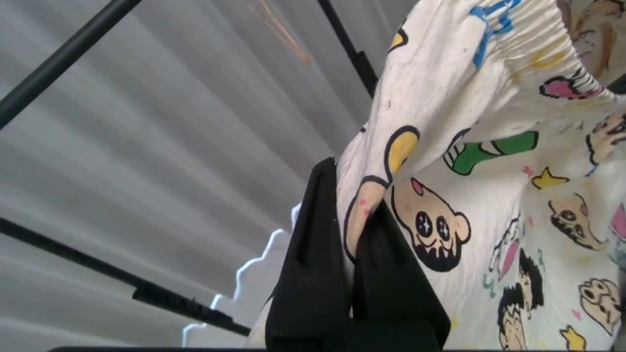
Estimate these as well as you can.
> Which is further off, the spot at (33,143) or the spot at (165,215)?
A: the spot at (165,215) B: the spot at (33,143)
A: the spot at (165,215)
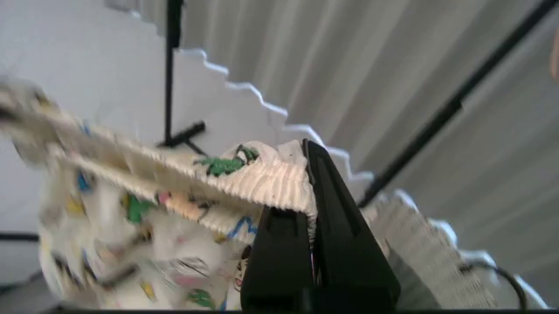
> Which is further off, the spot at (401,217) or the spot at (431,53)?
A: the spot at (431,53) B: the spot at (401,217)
A: the spot at (431,53)
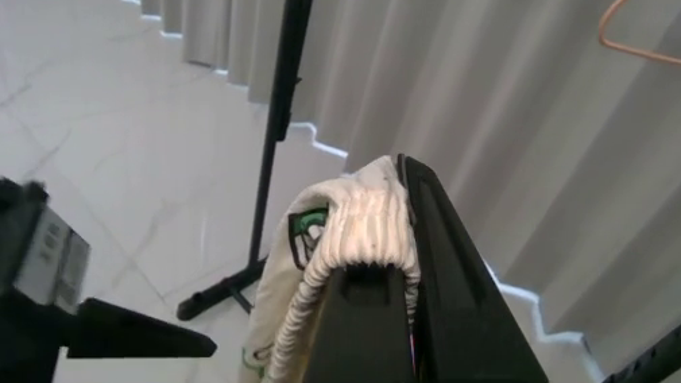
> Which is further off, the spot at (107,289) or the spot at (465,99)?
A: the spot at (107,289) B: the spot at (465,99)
B: the spot at (465,99)
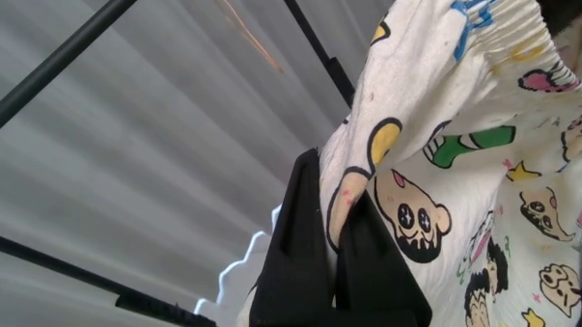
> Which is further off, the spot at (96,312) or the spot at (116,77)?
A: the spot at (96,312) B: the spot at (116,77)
A: the spot at (96,312)
